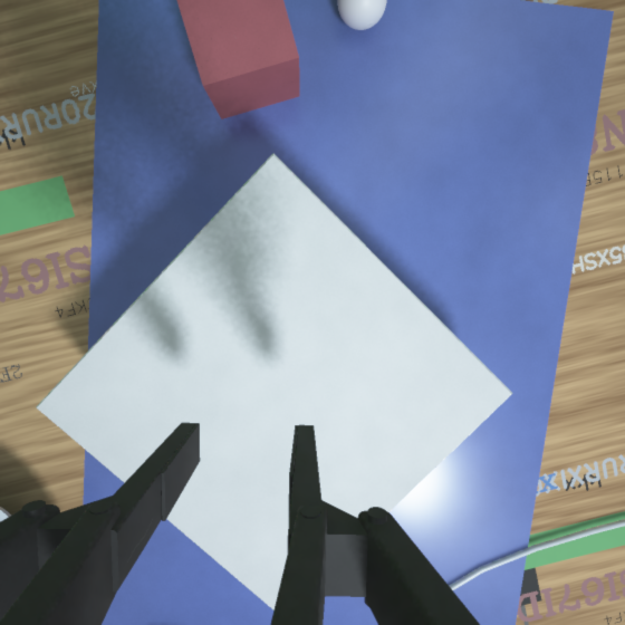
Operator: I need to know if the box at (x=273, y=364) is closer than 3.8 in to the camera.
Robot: no
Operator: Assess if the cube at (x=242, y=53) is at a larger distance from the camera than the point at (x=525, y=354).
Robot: no
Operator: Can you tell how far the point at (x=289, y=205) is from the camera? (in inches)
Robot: It's roughly 7.6 in from the lens.
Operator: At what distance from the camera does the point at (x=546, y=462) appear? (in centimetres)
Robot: Somewhere near 27.8 cm.
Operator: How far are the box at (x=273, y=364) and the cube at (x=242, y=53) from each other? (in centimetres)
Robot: Roughly 14.5 cm in a straight line.
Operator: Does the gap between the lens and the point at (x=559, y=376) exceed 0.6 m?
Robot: no
